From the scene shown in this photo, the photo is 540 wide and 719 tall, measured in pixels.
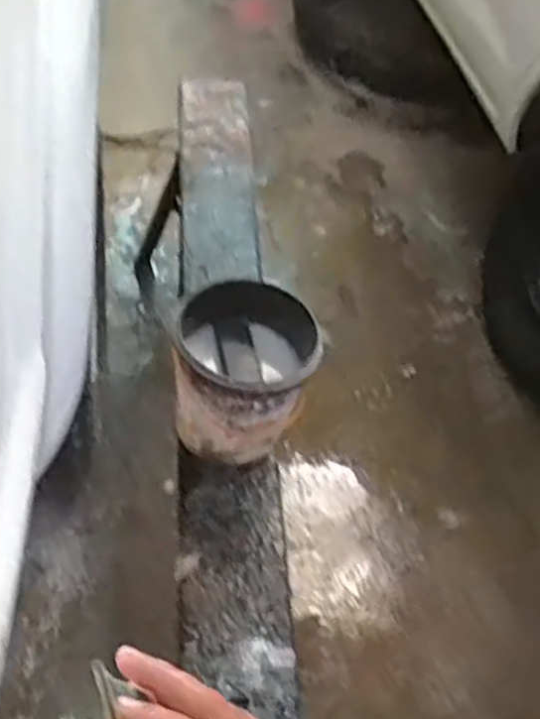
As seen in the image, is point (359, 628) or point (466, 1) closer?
point (359, 628)

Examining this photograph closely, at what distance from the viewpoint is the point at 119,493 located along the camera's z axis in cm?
171.3

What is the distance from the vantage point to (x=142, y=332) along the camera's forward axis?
6.852 ft

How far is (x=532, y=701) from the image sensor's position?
5.889ft

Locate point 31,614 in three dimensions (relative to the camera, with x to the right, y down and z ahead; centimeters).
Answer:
(-48.1, 51.6, 147.4)

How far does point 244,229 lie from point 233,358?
55.4 cm

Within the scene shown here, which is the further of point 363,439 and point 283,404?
point 363,439

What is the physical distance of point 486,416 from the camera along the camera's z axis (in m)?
2.078

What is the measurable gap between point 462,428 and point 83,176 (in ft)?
4.769

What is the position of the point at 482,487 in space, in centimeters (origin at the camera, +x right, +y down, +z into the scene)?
(49.2, 30.8, 189.3)

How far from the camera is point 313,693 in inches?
59.64

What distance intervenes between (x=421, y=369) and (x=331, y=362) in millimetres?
295

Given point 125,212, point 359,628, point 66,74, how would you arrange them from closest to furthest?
point 66,74 < point 359,628 < point 125,212

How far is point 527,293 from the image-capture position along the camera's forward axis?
2.215 metres

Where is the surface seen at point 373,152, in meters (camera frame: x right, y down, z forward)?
(0.323, -0.666, 2.736)

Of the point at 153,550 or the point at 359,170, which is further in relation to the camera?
the point at 359,170

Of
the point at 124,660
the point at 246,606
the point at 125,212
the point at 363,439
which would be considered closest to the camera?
the point at 124,660

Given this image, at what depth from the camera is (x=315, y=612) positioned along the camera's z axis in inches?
63.76

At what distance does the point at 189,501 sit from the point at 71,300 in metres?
0.461

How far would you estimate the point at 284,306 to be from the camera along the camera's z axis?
1.321 m

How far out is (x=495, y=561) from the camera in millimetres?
1823

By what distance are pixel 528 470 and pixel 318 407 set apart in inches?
21.51

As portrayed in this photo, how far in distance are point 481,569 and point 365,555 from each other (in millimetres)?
267
